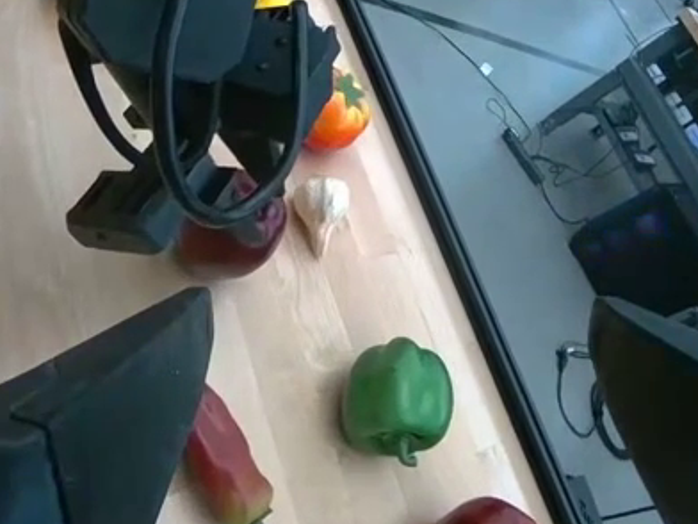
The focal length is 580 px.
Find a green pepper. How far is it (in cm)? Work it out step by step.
Position in the image: (399, 389)
Edges: (381, 454), (416, 345)
Size in pixels = √((416 - 381)² + (454 - 345)²) = 114 px
Real size ≈ 8.1 cm
Depth = focal length × real size / size in pixels = 580 × 8.1 / 114 = 41.2 cm
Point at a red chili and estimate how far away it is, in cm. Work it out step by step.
Position in the image: (227, 473)
Edges: (195, 479), (250, 450)
Size in pixels = √((250 - 195)² + (479 - 450)²) = 62 px
Real size ≈ 3.5 cm
Depth = focal length × real size / size in pixels = 580 × 3.5 / 62 = 32.7 cm
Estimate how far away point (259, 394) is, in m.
0.411
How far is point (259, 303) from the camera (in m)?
0.447
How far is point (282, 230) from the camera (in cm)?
39.9
